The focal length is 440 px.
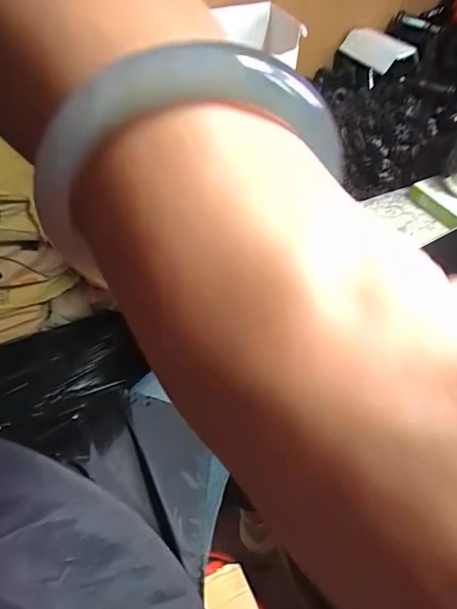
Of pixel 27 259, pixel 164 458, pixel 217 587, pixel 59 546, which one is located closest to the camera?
pixel 59 546

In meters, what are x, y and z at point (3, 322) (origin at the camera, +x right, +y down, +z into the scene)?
(-0.675, 0.053, 1.310)

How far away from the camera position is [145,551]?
27.0cm

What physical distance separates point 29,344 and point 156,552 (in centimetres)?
113.5

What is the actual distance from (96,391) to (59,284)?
377mm

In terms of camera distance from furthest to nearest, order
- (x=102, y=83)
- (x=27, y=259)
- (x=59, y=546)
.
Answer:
1. (x=27, y=259)
2. (x=59, y=546)
3. (x=102, y=83)

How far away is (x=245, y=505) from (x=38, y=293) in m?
0.874

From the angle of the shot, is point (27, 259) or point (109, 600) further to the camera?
point (27, 259)

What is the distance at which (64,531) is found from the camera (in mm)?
232

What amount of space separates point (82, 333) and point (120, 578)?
107.7 cm

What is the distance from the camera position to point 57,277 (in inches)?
50.45

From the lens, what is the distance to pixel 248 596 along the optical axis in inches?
19.31

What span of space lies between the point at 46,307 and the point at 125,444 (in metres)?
1.018

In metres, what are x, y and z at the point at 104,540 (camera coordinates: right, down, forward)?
(-0.072, 0.136, 0.252)

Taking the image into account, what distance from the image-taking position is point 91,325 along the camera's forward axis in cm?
128.6

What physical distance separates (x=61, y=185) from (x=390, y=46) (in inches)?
24.01

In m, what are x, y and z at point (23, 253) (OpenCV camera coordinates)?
(-0.557, -0.139, 1.184)

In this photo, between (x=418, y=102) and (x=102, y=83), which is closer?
(x=102, y=83)

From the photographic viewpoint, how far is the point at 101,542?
251 mm

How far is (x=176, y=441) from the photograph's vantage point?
44.8 centimetres

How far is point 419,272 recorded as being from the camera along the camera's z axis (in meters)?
0.065

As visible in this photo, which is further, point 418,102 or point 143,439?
point 418,102

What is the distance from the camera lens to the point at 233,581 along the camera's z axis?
0.500 m
